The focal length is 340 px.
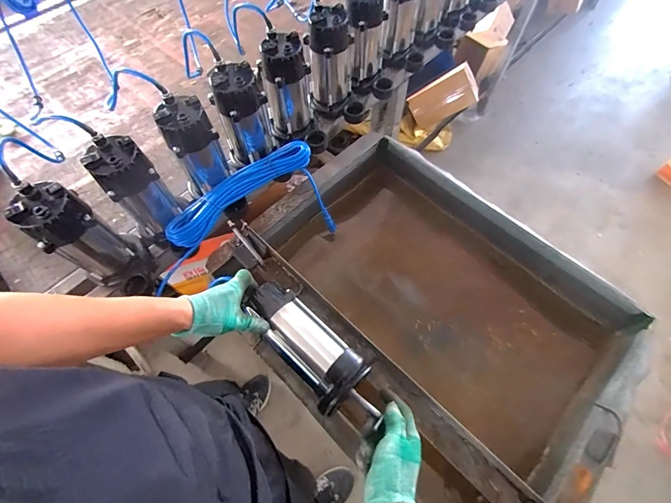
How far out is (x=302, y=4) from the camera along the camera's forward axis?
1126 mm

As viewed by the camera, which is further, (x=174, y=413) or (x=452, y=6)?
(x=452, y=6)

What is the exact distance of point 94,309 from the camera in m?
0.412

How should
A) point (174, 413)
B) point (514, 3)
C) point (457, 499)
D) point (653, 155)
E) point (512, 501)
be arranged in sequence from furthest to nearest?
point (514, 3), point (653, 155), point (457, 499), point (512, 501), point (174, 413)

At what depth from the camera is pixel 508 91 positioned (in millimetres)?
1883

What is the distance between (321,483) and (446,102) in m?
1.695

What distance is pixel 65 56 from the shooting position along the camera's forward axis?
1026mm

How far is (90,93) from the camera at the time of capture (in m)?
0.966

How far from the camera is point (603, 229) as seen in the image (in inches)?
62.10

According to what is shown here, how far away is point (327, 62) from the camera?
764 millimetres

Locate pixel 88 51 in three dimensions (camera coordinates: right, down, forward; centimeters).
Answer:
(-73.1, -59.2, 101.5)

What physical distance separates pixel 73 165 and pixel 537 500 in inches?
44.94

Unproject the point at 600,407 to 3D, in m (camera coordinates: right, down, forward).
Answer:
(0.452, 0.265, 0.584)

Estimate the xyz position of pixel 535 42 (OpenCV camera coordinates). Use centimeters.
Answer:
(113.2, -118.0, 193.8)

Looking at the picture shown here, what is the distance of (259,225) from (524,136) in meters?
1.660

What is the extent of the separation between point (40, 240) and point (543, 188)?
1.880 meters

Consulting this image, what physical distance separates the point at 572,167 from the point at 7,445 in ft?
6.907

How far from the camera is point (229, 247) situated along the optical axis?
72.5 cm

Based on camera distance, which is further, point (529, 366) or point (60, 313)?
point (529, 366)

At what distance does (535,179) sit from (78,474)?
1.932 meters

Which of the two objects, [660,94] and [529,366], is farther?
[660,94]

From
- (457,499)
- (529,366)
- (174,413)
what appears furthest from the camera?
(529,366)

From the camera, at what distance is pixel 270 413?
1.264m
